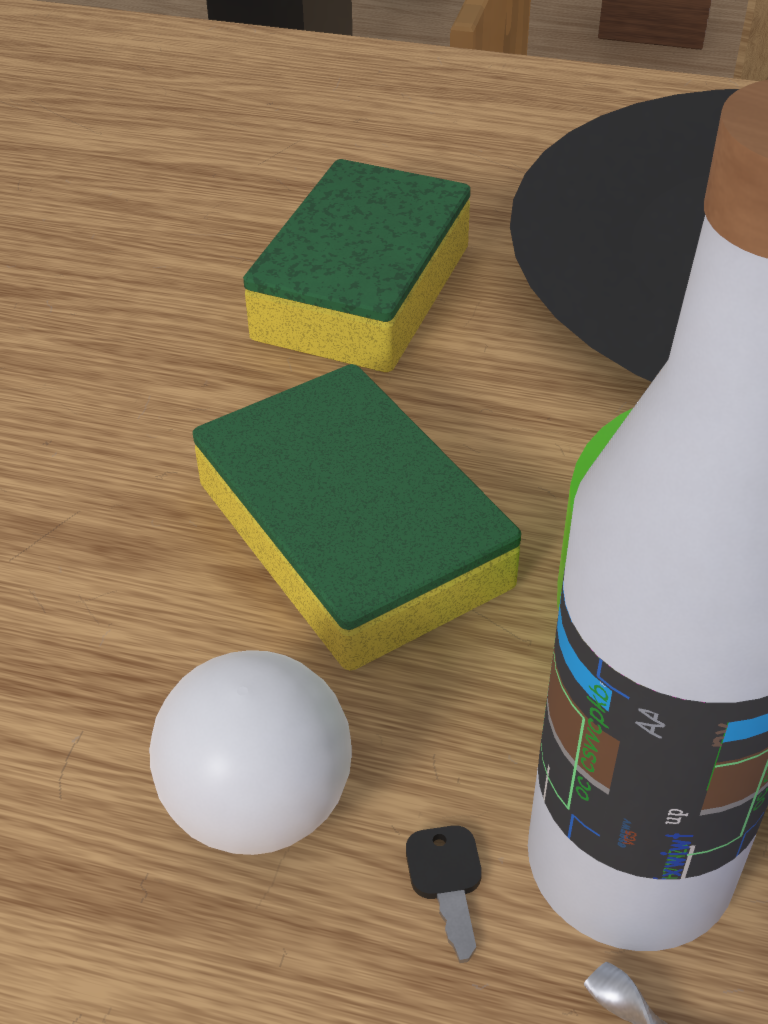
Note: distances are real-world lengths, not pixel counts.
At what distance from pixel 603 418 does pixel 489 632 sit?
0.388 feet

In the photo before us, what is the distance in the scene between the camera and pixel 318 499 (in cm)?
43.3

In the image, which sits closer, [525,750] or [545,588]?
[525,750]

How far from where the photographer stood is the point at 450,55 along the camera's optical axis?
2.346 feet

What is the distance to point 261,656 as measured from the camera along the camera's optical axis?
0.356 m

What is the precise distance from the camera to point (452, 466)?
443mm

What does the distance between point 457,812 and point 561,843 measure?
52mm

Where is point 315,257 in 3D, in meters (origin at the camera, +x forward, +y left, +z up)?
(0.524, 0.028, 0.104)

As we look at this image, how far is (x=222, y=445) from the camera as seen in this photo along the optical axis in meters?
0.452

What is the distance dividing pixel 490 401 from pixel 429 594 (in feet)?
0.404

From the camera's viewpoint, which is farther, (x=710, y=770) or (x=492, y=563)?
(x=492, y=563)

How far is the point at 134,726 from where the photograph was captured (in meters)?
0.403

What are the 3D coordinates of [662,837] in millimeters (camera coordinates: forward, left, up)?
(307, -67, -78)

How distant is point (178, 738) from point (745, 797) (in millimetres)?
146

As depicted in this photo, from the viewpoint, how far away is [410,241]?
0.531 metres

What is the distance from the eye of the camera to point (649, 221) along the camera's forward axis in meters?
0.590

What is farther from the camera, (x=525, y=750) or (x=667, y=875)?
(x=525, y=750)

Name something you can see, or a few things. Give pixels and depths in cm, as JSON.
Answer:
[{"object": "key", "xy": [447, 879], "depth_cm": 36.1}]
